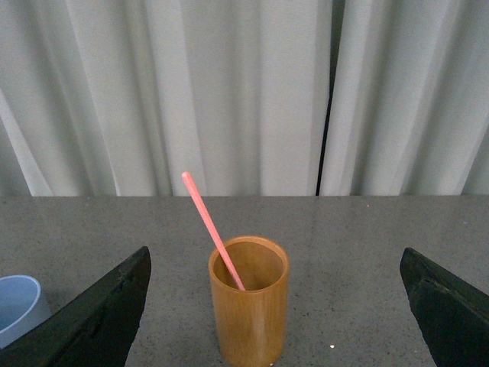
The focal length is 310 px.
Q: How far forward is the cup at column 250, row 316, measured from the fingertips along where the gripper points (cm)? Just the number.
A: 11.4
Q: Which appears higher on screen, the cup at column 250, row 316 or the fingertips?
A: the fingertips
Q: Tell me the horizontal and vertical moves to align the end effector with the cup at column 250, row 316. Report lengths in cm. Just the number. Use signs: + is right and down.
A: (-0.3, +18.4)
